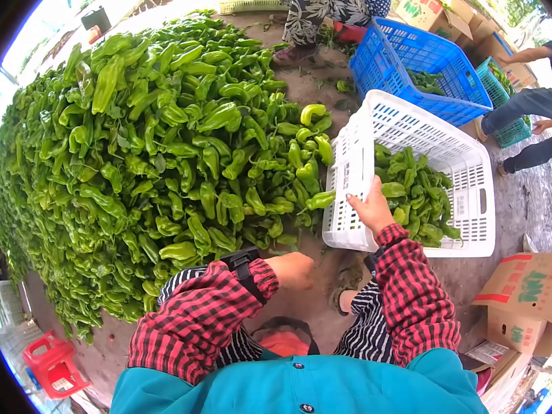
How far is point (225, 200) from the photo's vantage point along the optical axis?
60.6cm

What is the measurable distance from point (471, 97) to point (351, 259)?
1.000 metres

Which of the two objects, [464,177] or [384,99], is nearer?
[384,99]

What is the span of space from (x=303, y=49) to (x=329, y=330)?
1.184m

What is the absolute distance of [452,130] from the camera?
0.491m

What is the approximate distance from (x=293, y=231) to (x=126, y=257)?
0.619 m

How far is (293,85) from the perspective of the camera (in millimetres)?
783

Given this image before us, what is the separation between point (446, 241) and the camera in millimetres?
703

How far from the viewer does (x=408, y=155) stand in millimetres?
645

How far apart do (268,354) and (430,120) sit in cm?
76.3

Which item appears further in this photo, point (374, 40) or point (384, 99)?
point (374, 40)

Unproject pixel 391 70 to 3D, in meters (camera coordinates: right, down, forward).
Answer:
(0.386, -0.475, 0.538)

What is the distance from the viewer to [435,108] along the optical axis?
0.544m

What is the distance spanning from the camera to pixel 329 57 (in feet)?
2.708

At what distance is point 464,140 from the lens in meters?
0.498

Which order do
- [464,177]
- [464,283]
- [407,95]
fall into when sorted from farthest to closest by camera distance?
[464,283], [464,177], [407,95]

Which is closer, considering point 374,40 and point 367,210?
point 367,210

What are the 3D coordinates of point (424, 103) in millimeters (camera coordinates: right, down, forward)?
(490, -352, 521)

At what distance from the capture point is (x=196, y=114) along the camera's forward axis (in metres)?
0.529

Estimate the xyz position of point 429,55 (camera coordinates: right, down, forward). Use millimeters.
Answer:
(770, -795, 660)

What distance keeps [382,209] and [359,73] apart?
731 millimetres

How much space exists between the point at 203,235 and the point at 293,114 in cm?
52.1

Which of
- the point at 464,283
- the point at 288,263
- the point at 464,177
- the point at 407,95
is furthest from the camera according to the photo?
the point at 464,283
